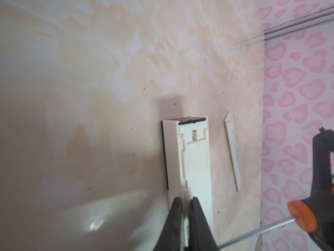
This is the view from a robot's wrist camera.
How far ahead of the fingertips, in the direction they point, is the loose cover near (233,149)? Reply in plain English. About 134 millimeters, forward only.
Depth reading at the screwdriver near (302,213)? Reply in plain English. Around 100 millimeters.
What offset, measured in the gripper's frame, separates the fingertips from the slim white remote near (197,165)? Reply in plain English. Approximately 10 millimeters to the right, 19 millimeters up and 15 millimeters forward.
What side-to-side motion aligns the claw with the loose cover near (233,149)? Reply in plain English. 86 millimeters to the right.
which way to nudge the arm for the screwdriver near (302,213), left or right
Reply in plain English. Right, as far as I can tell.
